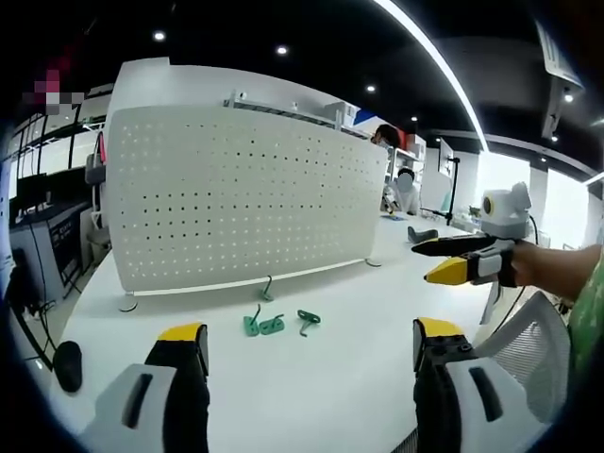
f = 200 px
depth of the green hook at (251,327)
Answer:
The depth is 0.30 meters.
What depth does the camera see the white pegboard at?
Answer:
It's roughly 0.33 meters from the lens.
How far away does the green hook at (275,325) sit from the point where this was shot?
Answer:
Looks like 0.31 meters.
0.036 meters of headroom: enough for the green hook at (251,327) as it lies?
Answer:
yes
